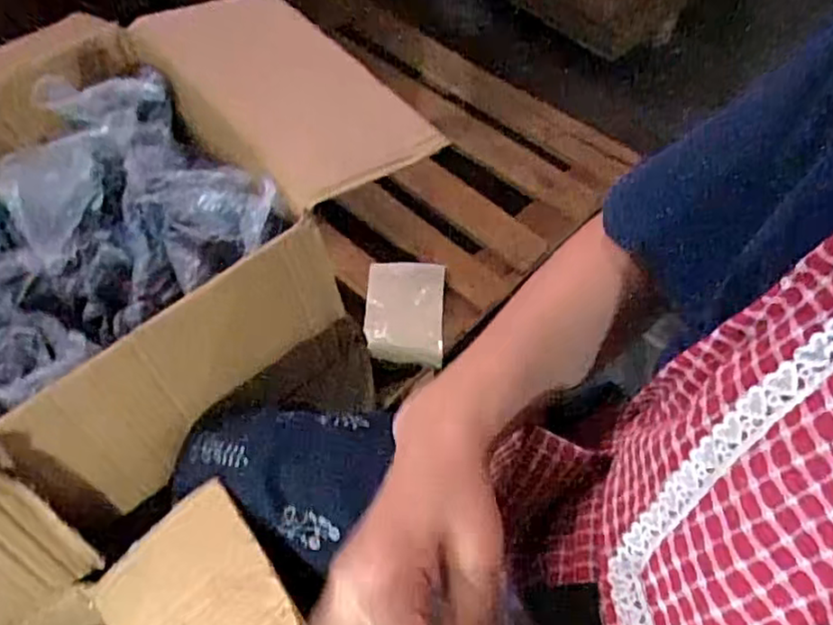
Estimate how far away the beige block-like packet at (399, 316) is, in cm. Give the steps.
Endpoints: (404, 261), (404, 365)
Actual span ≈ 17.4 cm
Apparent span = 365 − 261 = 104 px
Focal length ≈ 670 px
Distance = focal length × actual span ÷ apparent span = 670 × 17.4 ÷ 104 = 112.1 cm
